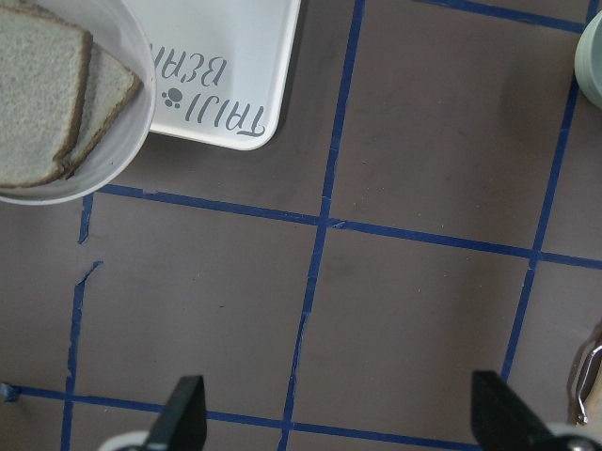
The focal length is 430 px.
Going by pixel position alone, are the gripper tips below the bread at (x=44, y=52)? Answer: yes
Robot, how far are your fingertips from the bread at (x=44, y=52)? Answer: ~31.3 cm
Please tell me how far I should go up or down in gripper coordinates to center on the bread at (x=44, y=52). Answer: 17.0 cm up
